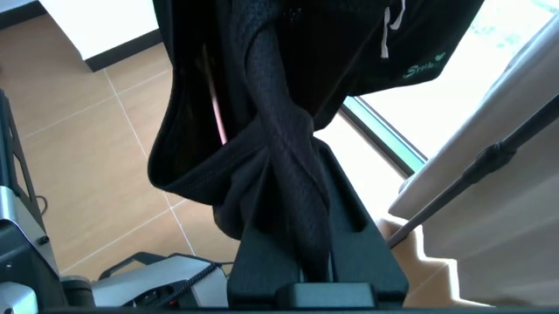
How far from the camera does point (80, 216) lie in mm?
1255

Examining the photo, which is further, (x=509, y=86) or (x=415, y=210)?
(x=415, y=210)

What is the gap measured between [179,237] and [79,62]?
140.4 centimetres

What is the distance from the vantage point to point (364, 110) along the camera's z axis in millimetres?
1371

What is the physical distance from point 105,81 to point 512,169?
1962 millimetres

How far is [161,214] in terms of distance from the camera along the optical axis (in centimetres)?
124.9

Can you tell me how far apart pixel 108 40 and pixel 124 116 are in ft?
1.858

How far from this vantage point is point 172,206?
1266 millimetres

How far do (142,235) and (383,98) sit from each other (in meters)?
1.281

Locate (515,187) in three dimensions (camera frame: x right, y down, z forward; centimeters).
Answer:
(54.2, 6.3, 63.8)

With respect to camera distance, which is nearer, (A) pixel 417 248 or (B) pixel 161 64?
(A) pixel 417 248

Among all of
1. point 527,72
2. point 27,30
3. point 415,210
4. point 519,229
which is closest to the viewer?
point 527,72

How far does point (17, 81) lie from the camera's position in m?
1.691

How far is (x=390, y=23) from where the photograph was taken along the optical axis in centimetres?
47.5

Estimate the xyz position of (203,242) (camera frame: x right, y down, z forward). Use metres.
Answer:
(-0.319, 0.350, 1.182)

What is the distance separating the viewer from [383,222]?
1192 mm

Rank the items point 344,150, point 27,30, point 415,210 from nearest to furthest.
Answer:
point 415,210 < point 344,150 < point 27,30

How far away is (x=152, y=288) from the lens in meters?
0.857

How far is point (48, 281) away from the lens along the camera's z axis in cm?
32.7

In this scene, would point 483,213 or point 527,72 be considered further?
point 483,213

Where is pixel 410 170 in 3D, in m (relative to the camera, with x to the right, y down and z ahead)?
(0.574, 0.045, 1.223)

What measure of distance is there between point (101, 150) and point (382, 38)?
1.447 metres

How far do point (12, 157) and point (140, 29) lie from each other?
1681 mm
